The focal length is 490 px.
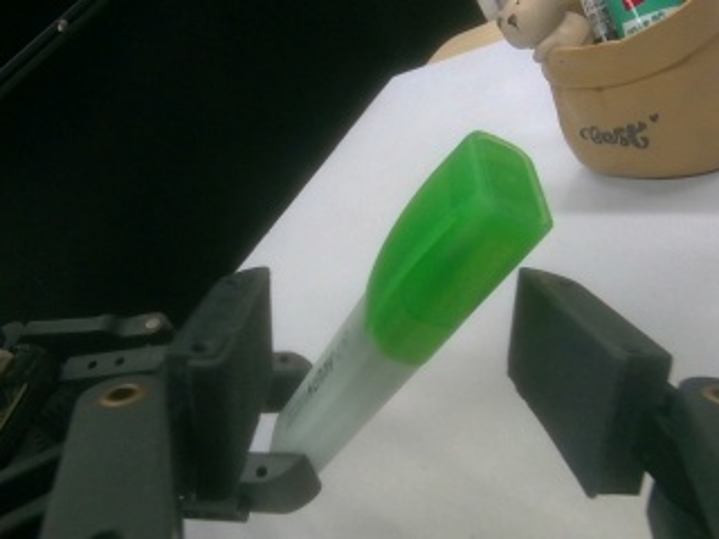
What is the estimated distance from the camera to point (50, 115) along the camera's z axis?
3.311ft

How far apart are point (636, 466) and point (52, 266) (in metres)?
1.192

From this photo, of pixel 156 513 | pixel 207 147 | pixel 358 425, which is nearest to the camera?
pixel 156 513

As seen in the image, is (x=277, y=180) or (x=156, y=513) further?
(x=277, y=180)

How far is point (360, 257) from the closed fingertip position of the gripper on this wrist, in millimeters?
254

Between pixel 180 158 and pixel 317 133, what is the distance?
368 millimetres

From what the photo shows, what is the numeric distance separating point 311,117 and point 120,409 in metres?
1.308

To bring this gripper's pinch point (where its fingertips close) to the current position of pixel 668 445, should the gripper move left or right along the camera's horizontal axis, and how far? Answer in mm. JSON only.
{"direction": "right", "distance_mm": 35}

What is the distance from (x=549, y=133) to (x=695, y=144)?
115 millimetres

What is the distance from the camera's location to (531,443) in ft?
0.619

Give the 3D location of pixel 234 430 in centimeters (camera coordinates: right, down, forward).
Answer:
(-1.9, 2.4, 7.2)

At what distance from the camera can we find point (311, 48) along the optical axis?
1.271 meters

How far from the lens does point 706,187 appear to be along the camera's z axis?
21.3 centimetres

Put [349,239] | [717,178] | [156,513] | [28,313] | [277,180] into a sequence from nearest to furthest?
[156,513], [717,178], [349,239], [28,313], [277,180]

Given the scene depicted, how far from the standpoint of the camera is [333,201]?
18.34 inches

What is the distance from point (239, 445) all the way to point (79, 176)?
1155 mm

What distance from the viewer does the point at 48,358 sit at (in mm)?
163

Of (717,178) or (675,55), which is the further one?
(717,178)

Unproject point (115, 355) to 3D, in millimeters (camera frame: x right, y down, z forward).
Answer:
(-84, 30, 165)

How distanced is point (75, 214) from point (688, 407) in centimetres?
119.1

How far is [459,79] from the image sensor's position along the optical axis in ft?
1.516

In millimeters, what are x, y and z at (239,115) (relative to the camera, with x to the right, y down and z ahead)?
(-298, -381, 1198)

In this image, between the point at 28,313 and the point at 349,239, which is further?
the point at 28,313

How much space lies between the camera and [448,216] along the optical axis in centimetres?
7.6

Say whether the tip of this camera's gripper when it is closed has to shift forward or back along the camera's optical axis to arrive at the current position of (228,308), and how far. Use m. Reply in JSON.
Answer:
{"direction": "back", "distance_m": 0.029}

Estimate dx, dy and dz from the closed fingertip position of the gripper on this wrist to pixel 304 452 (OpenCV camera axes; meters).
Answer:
(-0.021, 0.043, 0.019)

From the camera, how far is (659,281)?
0.198 meters
